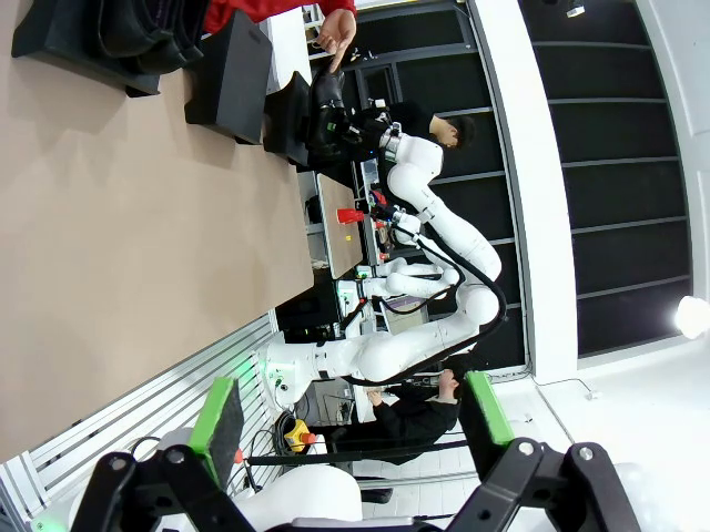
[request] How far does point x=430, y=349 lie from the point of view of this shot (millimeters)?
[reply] 1063 mm.
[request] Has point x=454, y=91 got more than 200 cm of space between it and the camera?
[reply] Yes.
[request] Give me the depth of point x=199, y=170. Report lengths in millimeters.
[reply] 689 mm.
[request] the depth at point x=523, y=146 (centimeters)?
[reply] 428.2 cm.
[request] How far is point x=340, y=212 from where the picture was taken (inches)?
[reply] 99.7 in.
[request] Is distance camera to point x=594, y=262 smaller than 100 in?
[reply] No.
